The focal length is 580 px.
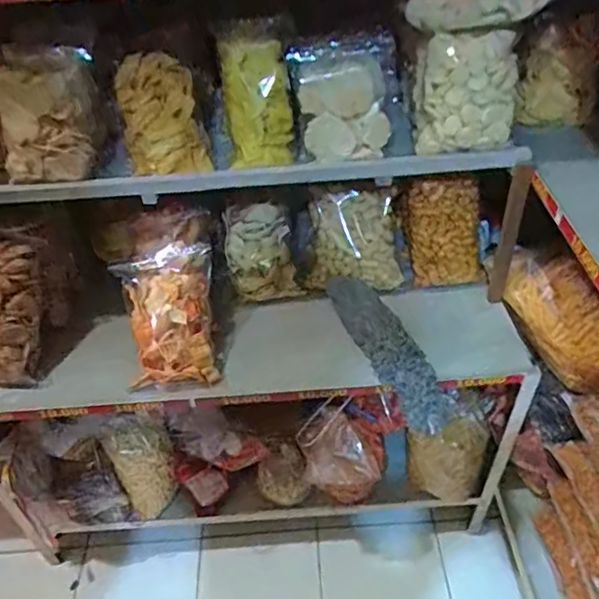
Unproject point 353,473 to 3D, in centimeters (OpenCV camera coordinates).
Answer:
(11.3, 36.2, 120.7)

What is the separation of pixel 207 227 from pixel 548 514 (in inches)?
36.17

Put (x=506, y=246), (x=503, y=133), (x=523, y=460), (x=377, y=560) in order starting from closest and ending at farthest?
(x=503, y=133) → (x=506, y=246) → (x=523, y=460) → (x=377, y=560)

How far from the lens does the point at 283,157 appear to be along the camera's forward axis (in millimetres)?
1004

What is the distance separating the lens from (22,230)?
1076mm

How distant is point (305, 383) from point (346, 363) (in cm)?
8.6

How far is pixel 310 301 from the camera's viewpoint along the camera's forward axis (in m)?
1.222

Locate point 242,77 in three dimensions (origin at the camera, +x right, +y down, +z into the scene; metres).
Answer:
(-0.092, -0.356, 0.930)

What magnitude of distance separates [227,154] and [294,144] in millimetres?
125

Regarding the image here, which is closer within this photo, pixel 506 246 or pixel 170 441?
pixel 506 246

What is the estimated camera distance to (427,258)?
119.2 cm

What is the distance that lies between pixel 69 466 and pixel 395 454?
28.29 inches

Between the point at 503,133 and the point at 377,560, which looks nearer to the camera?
the point at 503,133

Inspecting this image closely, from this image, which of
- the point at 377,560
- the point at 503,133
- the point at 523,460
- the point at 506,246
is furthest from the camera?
the point at 377,560

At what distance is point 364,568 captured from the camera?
1.399m

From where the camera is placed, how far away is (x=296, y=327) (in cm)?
117.8

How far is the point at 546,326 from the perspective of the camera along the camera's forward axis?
1157mm

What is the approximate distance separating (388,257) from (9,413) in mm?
780

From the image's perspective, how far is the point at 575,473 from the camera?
108.9cm

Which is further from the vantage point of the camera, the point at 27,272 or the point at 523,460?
the point at 523,460

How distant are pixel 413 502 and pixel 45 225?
1.004m

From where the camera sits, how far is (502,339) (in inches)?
44.53

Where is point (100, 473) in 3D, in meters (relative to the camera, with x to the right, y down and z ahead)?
(-0.445, 0.389, 1.294)
